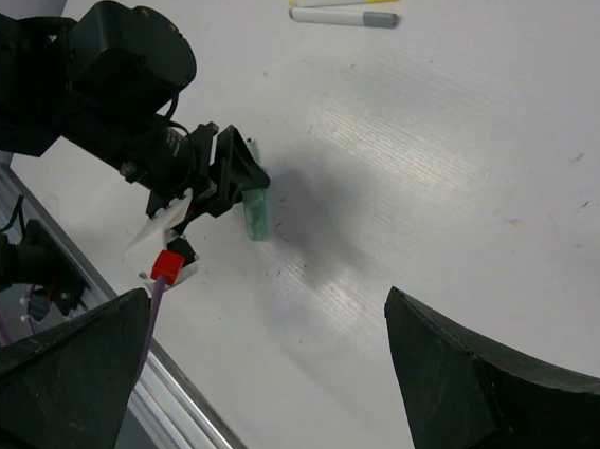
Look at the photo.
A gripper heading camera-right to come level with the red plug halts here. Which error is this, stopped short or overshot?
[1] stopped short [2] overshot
[2]

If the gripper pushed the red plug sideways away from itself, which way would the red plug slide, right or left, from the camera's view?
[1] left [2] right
[1]

